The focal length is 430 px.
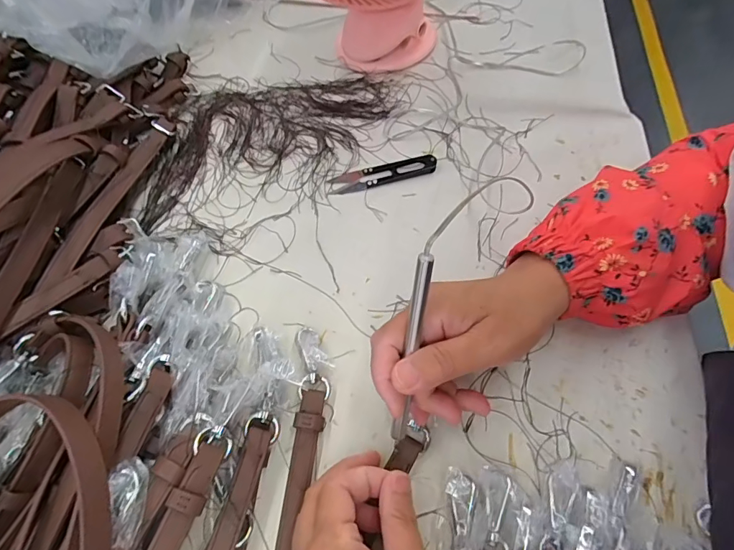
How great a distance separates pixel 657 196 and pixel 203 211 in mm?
356

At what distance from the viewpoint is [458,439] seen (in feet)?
0.97

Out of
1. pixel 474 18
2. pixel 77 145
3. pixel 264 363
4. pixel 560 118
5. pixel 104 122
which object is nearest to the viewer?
pixel 264 363

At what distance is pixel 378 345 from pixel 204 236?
20.6cm

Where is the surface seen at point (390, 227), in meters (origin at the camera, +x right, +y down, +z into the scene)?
(0.021, -0.042, 0.378)

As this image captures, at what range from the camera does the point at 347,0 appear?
426mm

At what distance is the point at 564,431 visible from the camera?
11.61 inches

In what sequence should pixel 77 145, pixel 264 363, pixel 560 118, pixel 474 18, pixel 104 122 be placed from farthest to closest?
pixel 474 18, pixel 560 118, pixel 104 122, pixel 77 145, pixel 264 363

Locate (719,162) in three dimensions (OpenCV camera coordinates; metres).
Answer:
(0.252, -0.080, 0.307)

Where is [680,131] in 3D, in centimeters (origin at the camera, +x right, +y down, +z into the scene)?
(144.5, -66.4, 198.0)

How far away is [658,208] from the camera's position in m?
0.28

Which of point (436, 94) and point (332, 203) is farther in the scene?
point (436, 94)

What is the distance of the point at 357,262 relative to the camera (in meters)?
0.36

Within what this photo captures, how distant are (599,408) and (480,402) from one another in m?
0.10

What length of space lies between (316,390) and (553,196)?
0.27 m

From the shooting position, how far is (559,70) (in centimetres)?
44.8

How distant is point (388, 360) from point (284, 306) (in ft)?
0.41

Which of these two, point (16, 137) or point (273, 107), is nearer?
point (16, 137)

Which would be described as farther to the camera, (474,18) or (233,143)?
(474,18)

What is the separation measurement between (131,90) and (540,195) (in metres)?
0.40

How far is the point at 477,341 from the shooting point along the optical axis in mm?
247

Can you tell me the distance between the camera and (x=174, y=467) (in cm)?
25.3

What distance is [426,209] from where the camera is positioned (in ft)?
1.26
